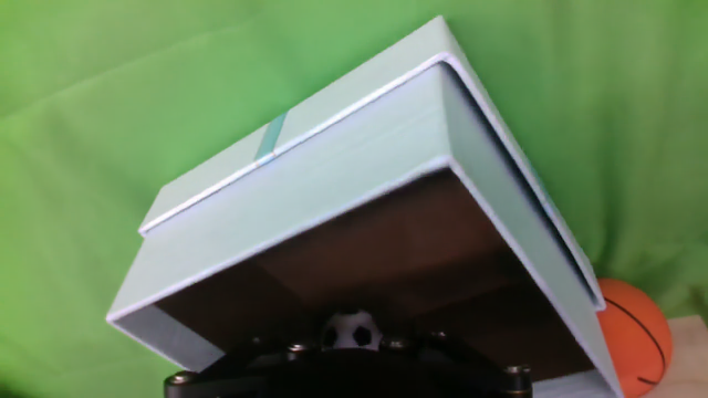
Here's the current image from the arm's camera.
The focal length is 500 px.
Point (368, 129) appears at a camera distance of 154 mm.
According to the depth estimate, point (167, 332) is 204 mm from the camera.
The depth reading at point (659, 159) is 214 mm.
